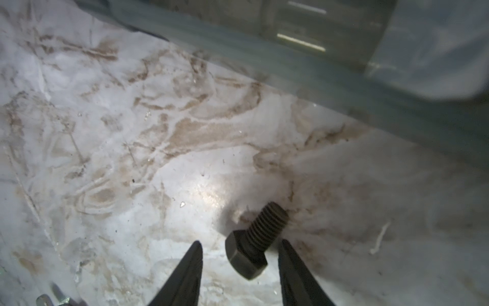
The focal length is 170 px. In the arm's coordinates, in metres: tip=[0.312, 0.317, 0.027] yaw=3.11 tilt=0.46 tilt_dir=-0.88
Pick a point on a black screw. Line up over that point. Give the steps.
Black screw: at (254, 238)
Going straight down, the gripper lands at: (241, 249)
Offset right in the image ≈ 0.009 m
Offset up in the image ≈ 0.011 m
Image right, in the arm's axes = (cos(yaw), sin(yaw)) = (cos(3.11), sin(3.11)) = (-1.000, 0.032)
Image up, in the arm's axes = (-sin(yaw), cos(yaw)) = (-0.032, -1.000)
Move = offset right · image right + offset up · image up = 0.009 · (-1.000, 0.032) + 0.011 · (-0.032, -1.000) = (-0.009, -0.011) m
Goal = tip + move = (0.312, 0.317) + (-0.009, -0.011) = (0.303, 0.306) m
Length of the move = √((-0.009)² + (-0.011)²) = 0.014 m
Lined up before moving (within 0.02 m)? 0.014 < 0.02, so yes
